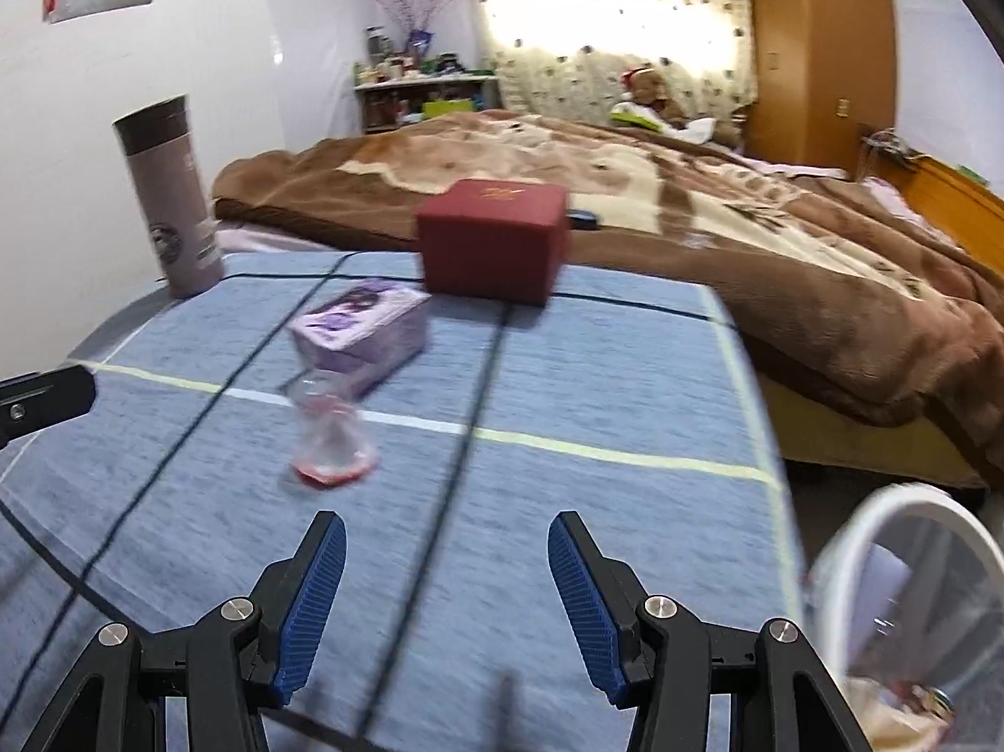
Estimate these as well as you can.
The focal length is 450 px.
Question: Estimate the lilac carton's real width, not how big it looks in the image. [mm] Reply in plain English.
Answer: The width across the lilac carton works out to 78mm.

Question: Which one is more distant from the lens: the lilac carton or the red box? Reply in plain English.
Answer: Checking the lilac carton against the red box, the farther from the camera turns out to be the red box.

